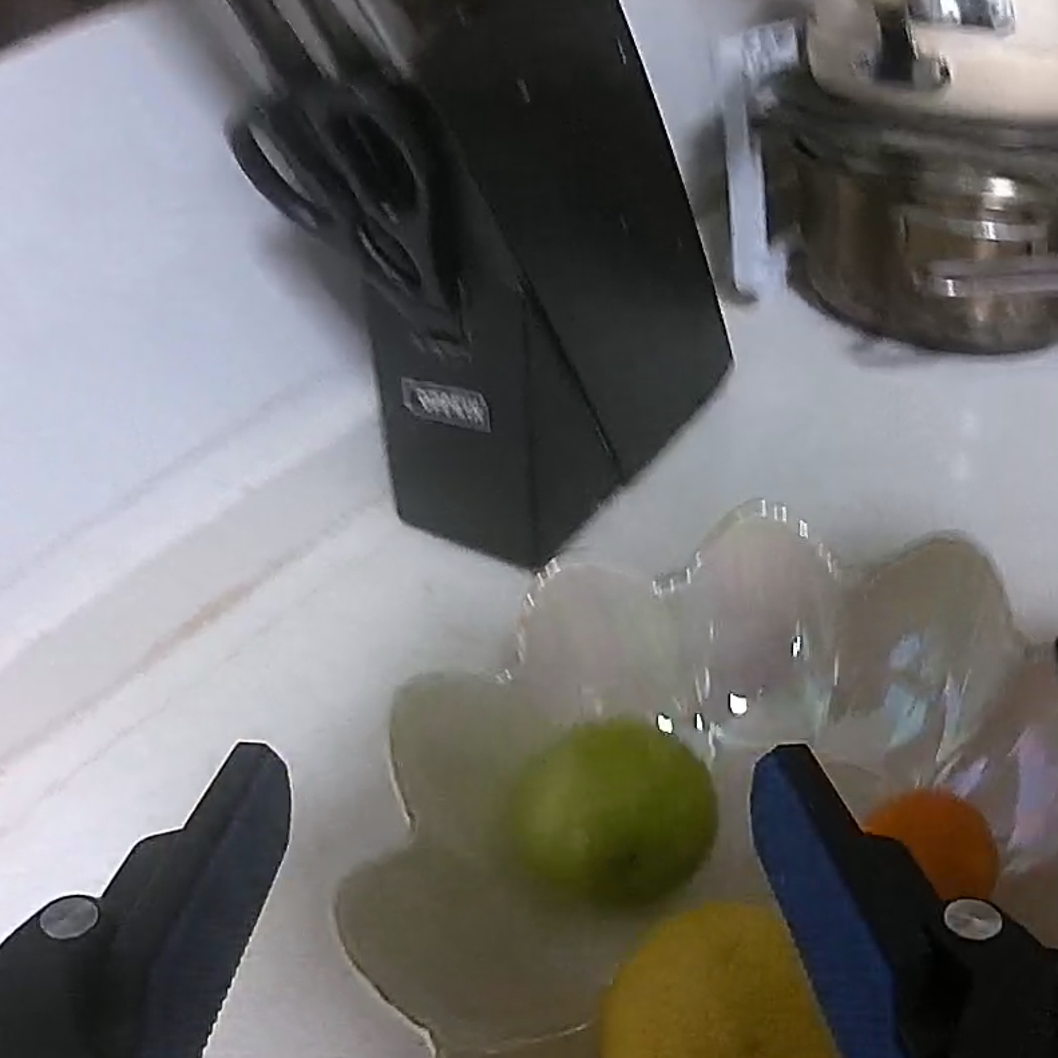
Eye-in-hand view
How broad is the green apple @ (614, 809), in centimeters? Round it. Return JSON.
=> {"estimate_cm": 5}
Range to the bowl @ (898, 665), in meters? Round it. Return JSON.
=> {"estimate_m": 0.22}
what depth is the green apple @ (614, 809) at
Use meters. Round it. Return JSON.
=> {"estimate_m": 0.19}
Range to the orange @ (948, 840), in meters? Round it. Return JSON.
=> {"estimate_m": 0.13}
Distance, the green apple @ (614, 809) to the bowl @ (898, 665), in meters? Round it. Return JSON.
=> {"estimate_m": 0.10}
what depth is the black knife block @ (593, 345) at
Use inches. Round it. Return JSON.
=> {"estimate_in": 12}
